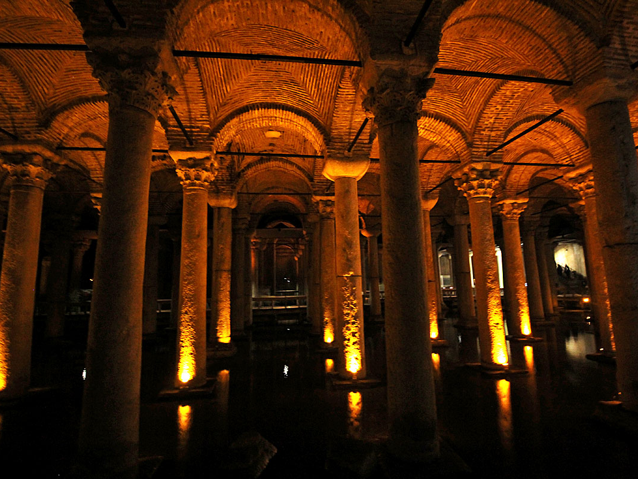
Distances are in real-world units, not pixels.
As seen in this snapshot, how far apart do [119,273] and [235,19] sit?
14.8ft

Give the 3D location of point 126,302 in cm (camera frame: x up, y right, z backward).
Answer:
(-63, -191, -365)

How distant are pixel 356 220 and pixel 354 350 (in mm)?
2599

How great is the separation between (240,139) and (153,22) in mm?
6337

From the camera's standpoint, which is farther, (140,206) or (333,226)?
(333,226)

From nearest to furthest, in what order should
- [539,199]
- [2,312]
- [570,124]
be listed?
[2,312], [570,124], [539,199]

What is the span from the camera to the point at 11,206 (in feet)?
22.3

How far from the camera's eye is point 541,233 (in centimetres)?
1755

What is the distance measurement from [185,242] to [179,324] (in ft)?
5.00

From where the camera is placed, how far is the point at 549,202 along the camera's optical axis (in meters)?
18.4

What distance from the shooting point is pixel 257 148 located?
11.1m

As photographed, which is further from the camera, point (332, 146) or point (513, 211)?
point (513, 211)

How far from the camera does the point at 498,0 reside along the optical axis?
5373mm

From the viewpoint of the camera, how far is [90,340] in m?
3.58

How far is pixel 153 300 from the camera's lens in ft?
44.8

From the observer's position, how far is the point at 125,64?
4.05 m

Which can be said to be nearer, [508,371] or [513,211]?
[508,371]

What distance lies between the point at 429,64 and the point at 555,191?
51.5 feet

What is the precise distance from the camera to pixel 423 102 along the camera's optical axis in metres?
8.23

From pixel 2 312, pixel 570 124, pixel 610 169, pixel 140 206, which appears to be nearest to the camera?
pixel 140 206

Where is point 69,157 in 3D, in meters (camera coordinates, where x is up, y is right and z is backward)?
(1.87, -5.67, -8.39)

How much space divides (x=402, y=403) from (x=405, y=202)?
215 centimetres

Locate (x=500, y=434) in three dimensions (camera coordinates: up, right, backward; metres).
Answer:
(-2.40, 2.23, -4.46)
